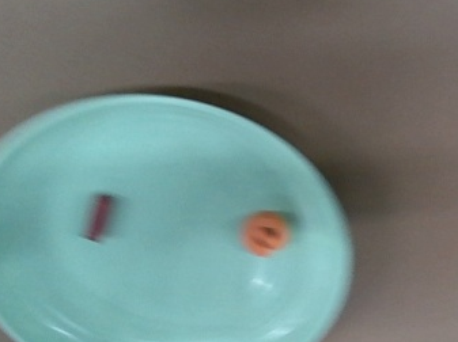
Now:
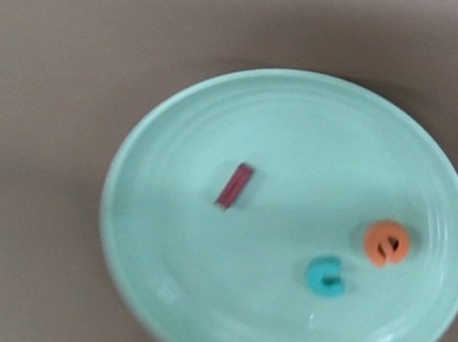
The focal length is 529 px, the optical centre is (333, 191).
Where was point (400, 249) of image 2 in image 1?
[278, 234]
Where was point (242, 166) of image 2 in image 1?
[99, 195]
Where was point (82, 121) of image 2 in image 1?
out of view
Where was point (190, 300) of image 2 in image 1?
[95, 332]
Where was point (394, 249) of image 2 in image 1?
[273, 236]
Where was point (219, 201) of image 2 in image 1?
[90, 233]
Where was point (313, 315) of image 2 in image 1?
[218, 315]
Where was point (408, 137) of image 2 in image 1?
[249, 132]
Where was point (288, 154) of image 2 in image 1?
[142, 173]
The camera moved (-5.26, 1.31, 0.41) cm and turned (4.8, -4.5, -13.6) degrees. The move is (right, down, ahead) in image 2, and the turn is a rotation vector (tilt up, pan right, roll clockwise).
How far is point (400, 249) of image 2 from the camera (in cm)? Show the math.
Same point in image 1: (278, 234)
Lens distortion: small
Without the rotation = (278, 234) rotated by (-4.8, 4.5, 13.6) degrees = (305, 269)
Shift in x = 305 - 400 = -95 px
Pixels from centre = 305 - 333 = -28 px
Depth = (focal length * move right - pixels from centre * move ahead) / shift = (529 * (-5.26) - (-28) * 0.41) / (-95) = (-2782.54 - (-11.48)) / (-95) = -2771.06 / (-95) = 29.2 cm
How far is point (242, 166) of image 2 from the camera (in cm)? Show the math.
Same point in image 1: (99, 195)
Lens distortion: small
Without the rotation = (99, 195) rotated by (-4.8, 4.5, 13.6) degrees = (147, 189)
Shift in x = 147 - 242 = -95 px
Pixels from centre = 147 - 333 = -186 px
Depth = (focal length * move right - pixels from centre * move ahead) / shift = (529 * (-5.26) - (-186) * 0.41) / (-95) = (-2782.54 - (-76.26)) / (-95) = -2706.28 / (-95) = 28.5 cm
